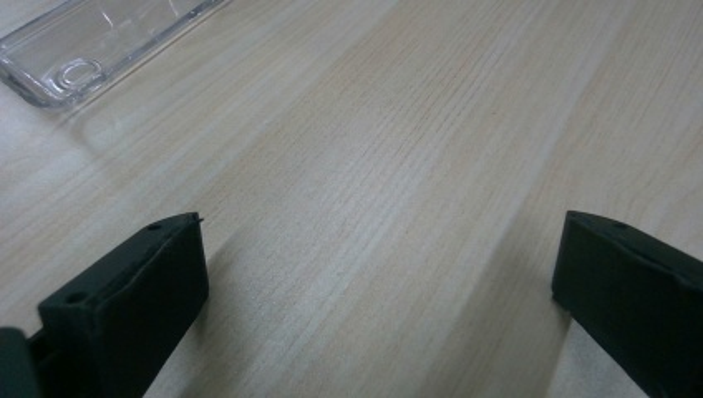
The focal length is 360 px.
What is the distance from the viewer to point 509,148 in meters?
0.130

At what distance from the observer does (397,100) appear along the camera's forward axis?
0.140 metres

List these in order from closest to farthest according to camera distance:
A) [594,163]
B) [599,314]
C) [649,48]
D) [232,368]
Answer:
[599,314]
[232,368]
[594,163]
[649,48]

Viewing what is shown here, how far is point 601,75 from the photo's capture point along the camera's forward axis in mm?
146

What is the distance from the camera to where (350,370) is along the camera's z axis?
0.315 ft

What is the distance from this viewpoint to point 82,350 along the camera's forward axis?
5.3 centimetres

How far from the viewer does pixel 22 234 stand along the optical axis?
112 millimetres

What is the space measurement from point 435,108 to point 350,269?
71 millimetres

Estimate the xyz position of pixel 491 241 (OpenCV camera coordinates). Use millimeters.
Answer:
(44, 13, 113)

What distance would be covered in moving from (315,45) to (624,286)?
0.136m

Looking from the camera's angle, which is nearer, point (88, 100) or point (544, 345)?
point (544, 345)

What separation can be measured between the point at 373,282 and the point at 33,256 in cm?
10.4

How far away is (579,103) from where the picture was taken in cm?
13.9

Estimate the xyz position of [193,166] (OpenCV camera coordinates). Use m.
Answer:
(-0.055, -0.011, 0.125)

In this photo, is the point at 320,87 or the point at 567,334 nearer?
the point at 567,334

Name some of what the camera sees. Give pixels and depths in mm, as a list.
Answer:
- rack (75, 50): 151 mm

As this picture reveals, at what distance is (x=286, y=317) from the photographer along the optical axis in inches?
4.03

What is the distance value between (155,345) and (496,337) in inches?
3.34
